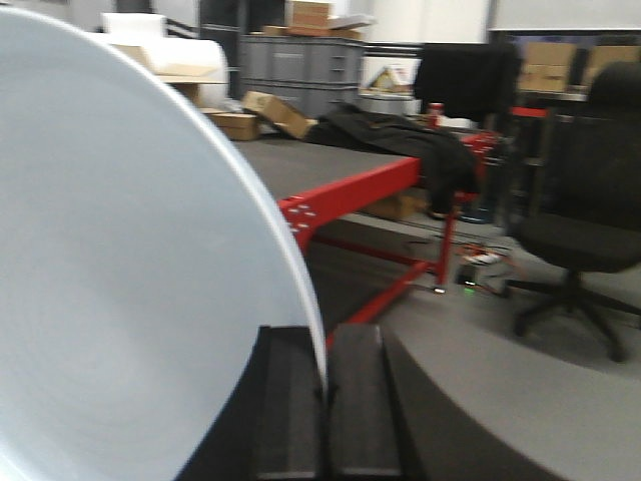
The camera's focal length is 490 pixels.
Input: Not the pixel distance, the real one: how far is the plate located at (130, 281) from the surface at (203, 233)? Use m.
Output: 0.035 metres
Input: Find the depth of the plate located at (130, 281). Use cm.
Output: 15.4 centimetres
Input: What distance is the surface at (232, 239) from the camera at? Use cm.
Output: 13.2 centimetres
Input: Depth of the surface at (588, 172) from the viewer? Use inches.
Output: 92.3 inches
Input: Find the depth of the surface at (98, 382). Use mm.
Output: 160 millimetres
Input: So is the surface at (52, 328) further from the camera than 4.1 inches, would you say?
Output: yep
